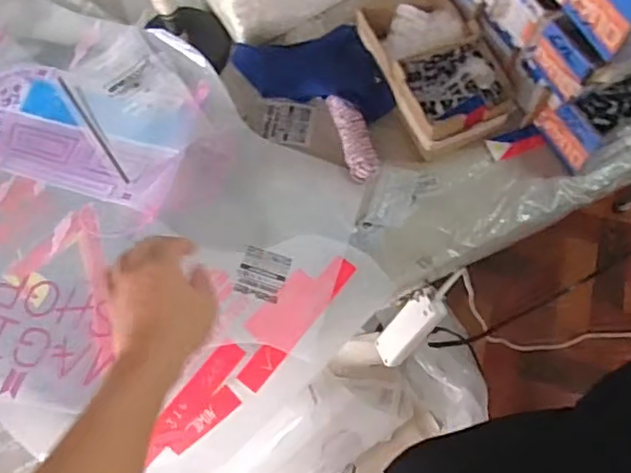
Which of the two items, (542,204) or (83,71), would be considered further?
(83,71)

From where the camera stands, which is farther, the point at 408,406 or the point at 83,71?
the point at 408,406

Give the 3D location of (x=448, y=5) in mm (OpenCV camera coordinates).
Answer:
(157, -272, 724)

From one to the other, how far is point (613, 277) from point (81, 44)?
124.5cm

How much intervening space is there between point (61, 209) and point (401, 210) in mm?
368

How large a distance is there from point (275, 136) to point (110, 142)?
0.188 metres

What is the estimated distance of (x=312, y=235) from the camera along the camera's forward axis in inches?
26.12

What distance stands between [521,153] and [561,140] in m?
0.043

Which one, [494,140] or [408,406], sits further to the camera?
[408,406]

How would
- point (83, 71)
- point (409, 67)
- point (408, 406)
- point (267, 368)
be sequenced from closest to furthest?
point (267, 368)
point (409, 67)
point (83, 71)
point (408, 406)

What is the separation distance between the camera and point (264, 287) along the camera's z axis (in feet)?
2.095

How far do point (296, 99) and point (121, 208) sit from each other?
0.235 metres

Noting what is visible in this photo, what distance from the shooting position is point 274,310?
63.3cm

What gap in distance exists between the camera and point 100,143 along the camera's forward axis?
71.3 centimetres

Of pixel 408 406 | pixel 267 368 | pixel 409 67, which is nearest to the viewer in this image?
pixel 267 368

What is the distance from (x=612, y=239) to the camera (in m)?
1.436

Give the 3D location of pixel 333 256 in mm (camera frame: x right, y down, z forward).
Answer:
(19, 21, 649)

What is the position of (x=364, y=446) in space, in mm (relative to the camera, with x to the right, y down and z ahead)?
(69, 293, 862)

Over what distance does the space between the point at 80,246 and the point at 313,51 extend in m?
0.341

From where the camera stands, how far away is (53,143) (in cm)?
71.9

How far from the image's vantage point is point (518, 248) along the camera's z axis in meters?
1.563

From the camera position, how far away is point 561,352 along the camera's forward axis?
1271 millimetres

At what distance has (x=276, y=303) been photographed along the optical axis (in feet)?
2.081
